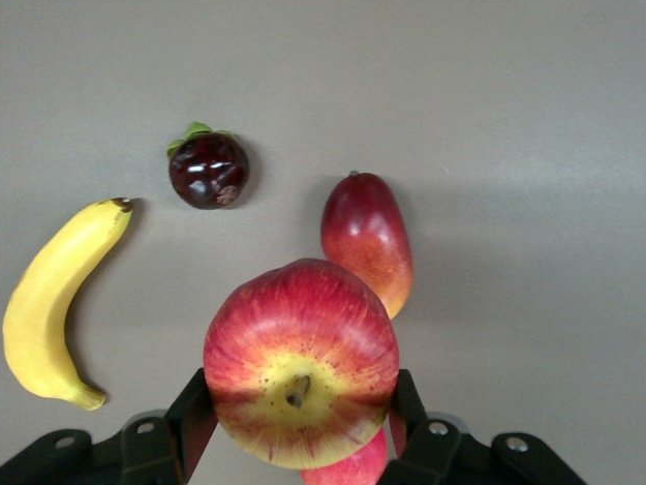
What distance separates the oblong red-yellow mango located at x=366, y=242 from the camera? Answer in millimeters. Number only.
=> 292
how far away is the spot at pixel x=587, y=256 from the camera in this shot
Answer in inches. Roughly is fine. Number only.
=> 14
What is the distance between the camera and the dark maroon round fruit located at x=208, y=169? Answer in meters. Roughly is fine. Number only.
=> 0.29
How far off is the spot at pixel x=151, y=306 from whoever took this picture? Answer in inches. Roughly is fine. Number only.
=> 14
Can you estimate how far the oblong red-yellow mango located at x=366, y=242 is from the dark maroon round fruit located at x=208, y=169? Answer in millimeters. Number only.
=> 127
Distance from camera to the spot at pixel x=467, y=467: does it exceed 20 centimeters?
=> no
